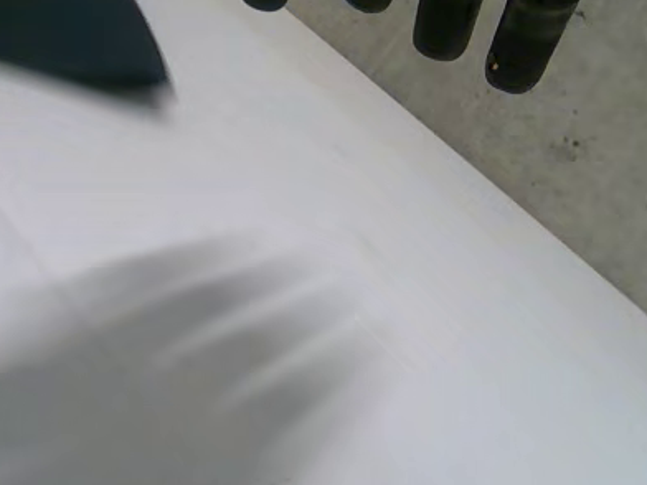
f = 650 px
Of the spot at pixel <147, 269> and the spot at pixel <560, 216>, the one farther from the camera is the spot at pixel <560, 216>.
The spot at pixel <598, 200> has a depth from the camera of 64.4 centimeters.
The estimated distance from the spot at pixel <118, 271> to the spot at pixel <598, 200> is 53.1 centimeters.
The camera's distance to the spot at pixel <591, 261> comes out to 65.3 centimeters.
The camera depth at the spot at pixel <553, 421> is 34.5 centimeters.
